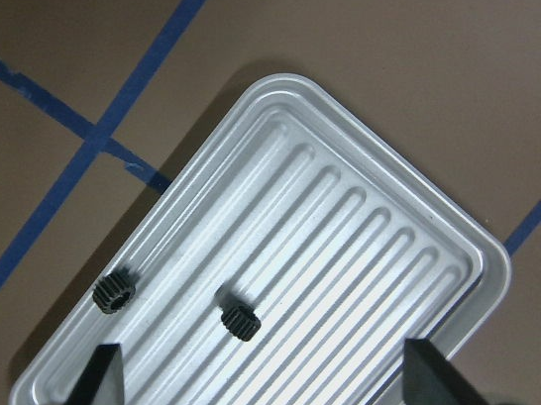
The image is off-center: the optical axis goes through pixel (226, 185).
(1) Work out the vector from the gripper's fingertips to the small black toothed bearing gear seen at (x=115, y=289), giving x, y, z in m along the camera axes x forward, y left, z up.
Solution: (0.086, 0.071, 0.002)
